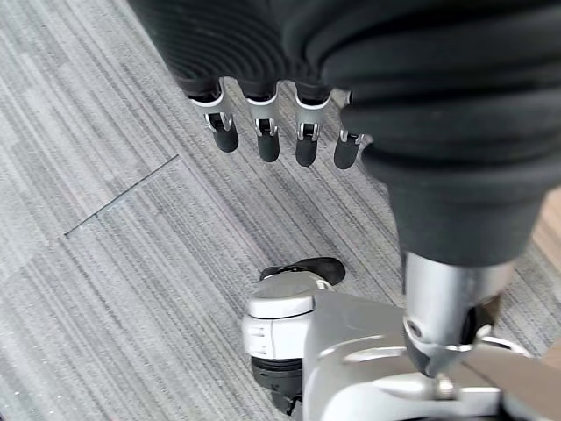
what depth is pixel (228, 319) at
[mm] 597
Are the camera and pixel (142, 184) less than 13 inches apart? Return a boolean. False
